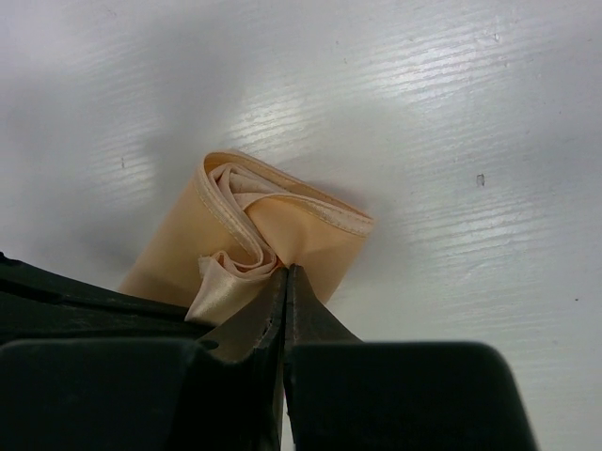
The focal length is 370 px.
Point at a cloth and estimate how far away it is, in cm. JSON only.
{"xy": [243, 220], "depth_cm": 14.7}
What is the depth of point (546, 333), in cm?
16.9
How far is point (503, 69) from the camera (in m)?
0.144
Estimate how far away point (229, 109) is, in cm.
16.5
